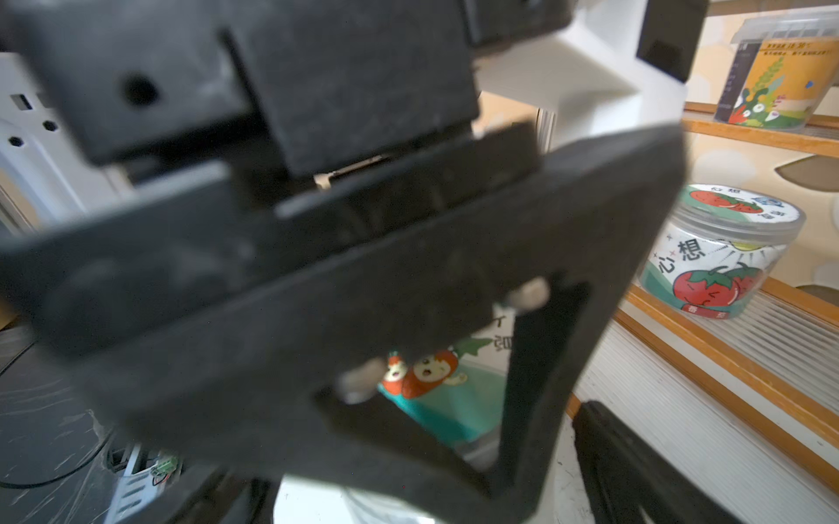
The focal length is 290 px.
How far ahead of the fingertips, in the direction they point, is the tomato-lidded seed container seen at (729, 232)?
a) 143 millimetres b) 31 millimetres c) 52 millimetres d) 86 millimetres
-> a
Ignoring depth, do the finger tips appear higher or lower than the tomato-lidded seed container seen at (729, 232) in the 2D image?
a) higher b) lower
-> b
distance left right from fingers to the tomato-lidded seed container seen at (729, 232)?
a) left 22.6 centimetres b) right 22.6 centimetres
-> b
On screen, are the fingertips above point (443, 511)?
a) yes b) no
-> a
